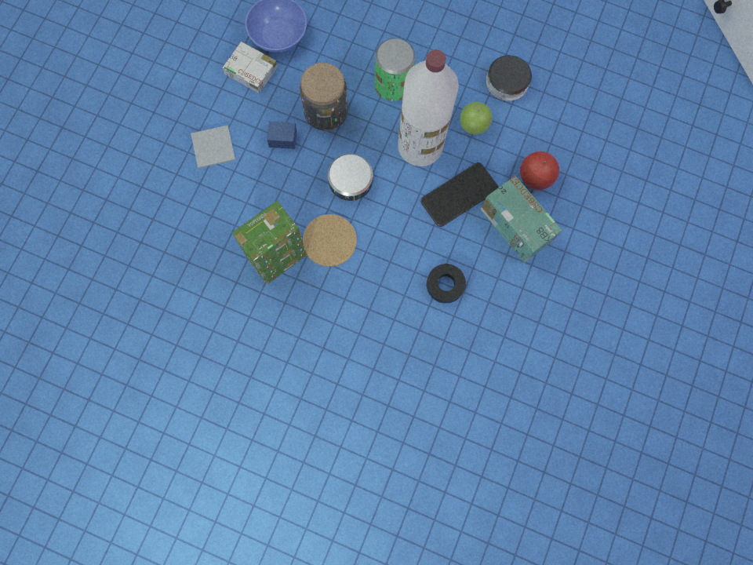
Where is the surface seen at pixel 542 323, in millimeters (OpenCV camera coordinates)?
(304, 75, 1302)

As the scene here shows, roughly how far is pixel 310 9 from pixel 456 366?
779 millimetres

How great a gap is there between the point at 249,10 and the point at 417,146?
449mm

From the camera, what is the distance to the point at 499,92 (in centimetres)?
138.1

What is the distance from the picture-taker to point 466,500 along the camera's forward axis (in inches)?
48.29

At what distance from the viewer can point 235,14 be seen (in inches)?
56.79

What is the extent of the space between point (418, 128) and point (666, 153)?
0.521m

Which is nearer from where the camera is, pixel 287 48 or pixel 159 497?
pixel 159 497

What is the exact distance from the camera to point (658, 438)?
125.7 cm

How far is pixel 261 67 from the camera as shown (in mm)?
1387

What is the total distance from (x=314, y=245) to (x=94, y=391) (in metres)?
0.471

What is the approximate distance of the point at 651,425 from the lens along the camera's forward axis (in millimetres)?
1262

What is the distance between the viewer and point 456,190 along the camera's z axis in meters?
1.352

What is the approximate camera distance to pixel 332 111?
130.7cm

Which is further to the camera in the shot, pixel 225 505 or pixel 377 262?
pixel 377 262

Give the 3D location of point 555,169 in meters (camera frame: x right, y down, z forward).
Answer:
(0.331, -0.209, 1.311)

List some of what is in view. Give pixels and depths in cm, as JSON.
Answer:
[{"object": "box", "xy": [249, 67], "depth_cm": 138.7}, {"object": "can", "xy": [350, 176], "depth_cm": 132.6}]

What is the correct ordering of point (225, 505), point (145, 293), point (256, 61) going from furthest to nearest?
point (256, 61) > point (145, 293) > point (225, 505)
